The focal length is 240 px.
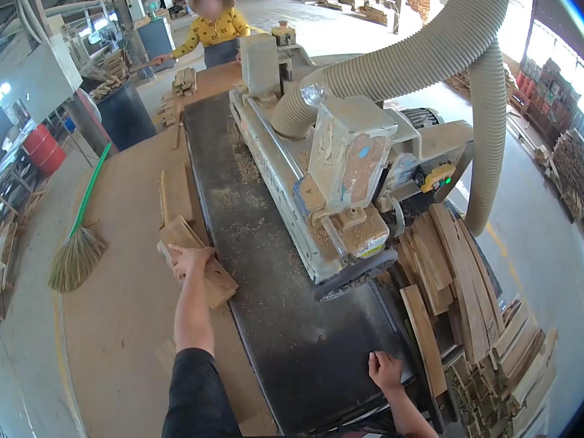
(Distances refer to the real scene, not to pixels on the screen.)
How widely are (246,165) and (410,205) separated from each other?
2.135 ft

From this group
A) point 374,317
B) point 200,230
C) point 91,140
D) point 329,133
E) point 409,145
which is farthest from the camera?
point 91,140

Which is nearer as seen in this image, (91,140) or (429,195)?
(429,195)

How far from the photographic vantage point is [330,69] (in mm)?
494

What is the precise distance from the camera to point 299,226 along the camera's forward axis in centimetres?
59.7

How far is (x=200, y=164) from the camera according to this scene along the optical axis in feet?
3.06

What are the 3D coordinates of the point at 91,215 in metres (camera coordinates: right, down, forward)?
(-0.945, -0.013, 0.815)

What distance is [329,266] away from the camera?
55.7 centimetres

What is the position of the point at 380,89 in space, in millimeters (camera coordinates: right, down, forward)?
(209, -293, 454)

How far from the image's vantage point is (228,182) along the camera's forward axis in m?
0.86

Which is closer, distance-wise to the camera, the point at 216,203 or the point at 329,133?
the point at 329,133

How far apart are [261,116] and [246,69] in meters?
0.20

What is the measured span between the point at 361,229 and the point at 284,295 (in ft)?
0.94

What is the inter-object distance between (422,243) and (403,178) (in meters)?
0.21

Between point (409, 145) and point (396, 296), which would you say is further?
point (396, 296)

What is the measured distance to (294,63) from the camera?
0.82 meters

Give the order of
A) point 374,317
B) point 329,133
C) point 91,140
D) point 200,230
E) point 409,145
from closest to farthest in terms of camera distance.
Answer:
point 329,133 → point 409,145 → point 374,317 → point 200,230 → point 91,140

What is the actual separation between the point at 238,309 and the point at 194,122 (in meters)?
1.00

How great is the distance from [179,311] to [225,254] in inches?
13.43

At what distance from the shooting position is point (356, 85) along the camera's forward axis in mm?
472

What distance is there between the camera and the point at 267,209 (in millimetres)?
795

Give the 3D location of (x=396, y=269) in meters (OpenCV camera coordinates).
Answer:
(0.319, 0.152, 0.656)

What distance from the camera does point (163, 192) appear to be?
0.86 metres
